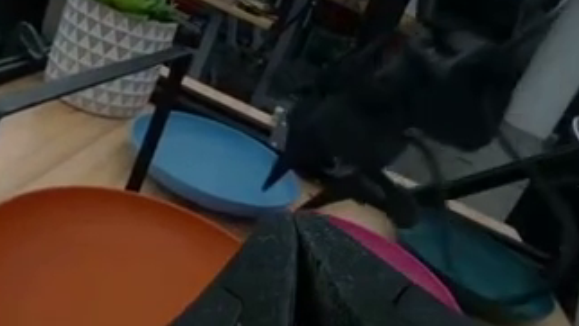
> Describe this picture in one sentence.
A dark gripper points towards colourful round dishes on a light wooden surface with black metal bars around it, with a patterned plant pot at the upper left and a blurry dark shape at the upper right.
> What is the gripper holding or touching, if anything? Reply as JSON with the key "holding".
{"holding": null}
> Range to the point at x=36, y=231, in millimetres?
329 millimetres
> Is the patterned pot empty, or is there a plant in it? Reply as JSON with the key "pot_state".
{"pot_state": "has a plant in it"}
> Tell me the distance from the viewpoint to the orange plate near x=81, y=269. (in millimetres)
337 millimetres
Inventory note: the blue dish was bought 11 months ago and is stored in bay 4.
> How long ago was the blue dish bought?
The blue dish was bought 11 months ago.
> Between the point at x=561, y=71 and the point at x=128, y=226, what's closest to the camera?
The point at x=128, y=226
